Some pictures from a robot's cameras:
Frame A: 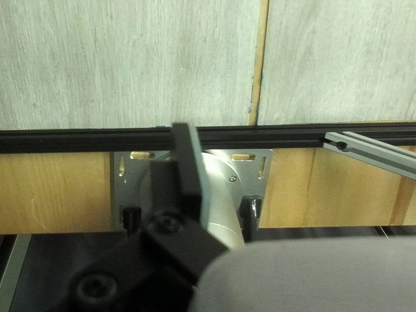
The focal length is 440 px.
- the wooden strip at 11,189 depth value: 523 millimetres
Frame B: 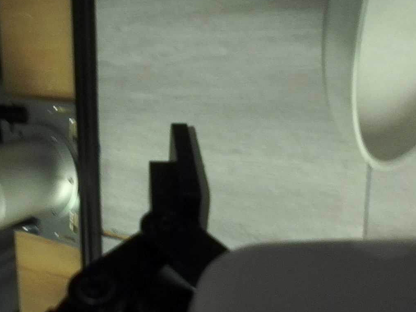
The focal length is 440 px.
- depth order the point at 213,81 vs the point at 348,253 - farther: the point at 213,81
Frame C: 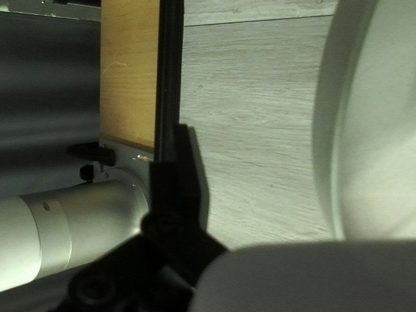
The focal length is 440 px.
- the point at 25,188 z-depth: 461 millimetres
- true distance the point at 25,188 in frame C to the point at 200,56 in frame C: 239 millimetres
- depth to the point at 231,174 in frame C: 473 millimetres
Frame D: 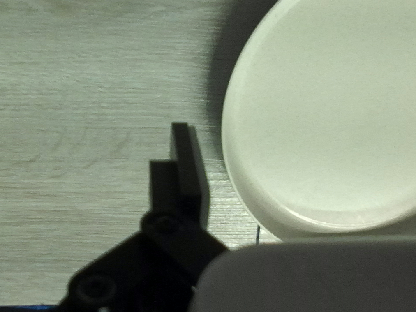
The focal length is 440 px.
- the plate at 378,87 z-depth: 378 millimetres
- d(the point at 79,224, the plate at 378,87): 268 millimetres
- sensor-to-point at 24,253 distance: 364 millimetres
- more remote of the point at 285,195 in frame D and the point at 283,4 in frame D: the point at 285,195 in frame D
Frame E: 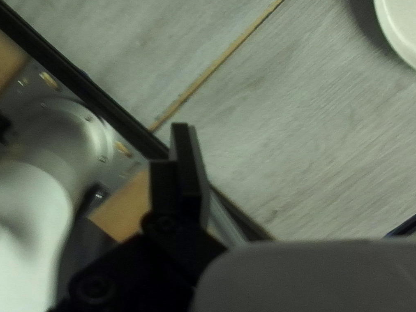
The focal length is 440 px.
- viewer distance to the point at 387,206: 579 millimetres
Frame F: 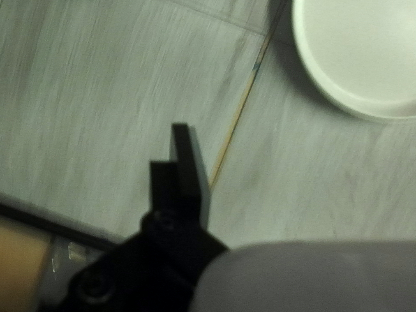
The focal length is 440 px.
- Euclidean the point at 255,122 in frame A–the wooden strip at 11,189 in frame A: 305 millimetres
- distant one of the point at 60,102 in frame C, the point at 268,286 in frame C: the point at 60,102 in frame C
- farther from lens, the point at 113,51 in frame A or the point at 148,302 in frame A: the point at 113,51 in frame A
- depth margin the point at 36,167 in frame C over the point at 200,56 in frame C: 315 millimetres
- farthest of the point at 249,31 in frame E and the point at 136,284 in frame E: the point at 249,31 in frame E
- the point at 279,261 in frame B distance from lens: 80 millimetres
